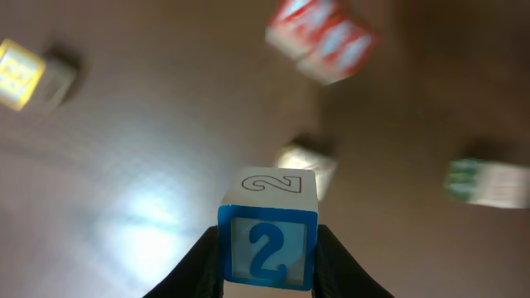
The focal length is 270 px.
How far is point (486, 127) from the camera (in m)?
0.216
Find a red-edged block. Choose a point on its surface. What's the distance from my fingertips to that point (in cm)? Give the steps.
Where the fingertips would meet: pixel (261, 246), depth ≈ 9.5 cm
Red-edged block: pixel (337, 56), depth ≈ 17.6 cm
Ahead = object depth - fingertip depth = 17.6 - 9.5 = 8.1 cm
Right of the fingertips ≈ 4.9 cm
Down from the fingertips ≈ -9.5 cm
Distance = √(ahead² + right² + down²) = √(8.1² + 4.9² + (-9.5)²) = 13.4 cm
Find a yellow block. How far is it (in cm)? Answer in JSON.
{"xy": [22, 66], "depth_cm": 17.8}
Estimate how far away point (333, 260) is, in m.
0.070
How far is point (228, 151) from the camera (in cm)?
21.3
